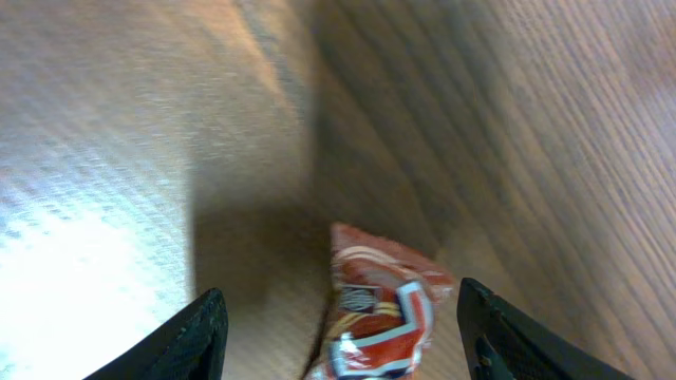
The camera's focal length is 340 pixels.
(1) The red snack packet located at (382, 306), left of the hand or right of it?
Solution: right
